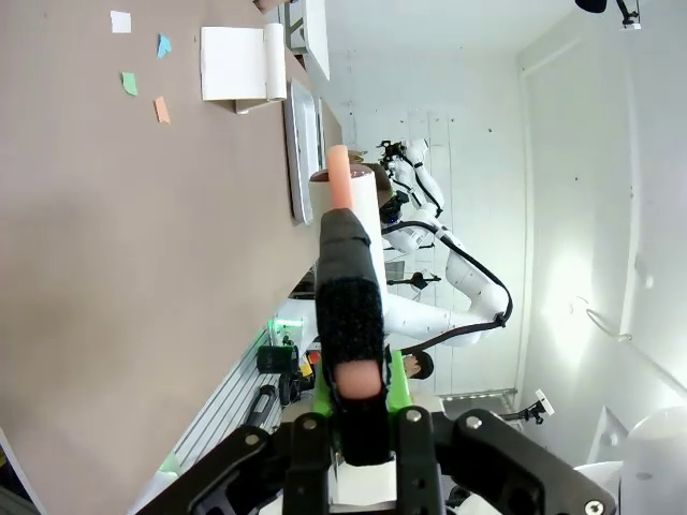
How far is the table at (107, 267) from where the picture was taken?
262 mm
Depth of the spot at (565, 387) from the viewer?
3157 mm
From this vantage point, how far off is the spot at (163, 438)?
319 mm
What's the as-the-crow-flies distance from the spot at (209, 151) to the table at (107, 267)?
241 mm
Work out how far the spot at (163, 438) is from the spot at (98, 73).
327 mm
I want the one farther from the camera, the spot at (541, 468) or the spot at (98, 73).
The spot at (98, 73)
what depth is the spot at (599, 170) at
2446 mm
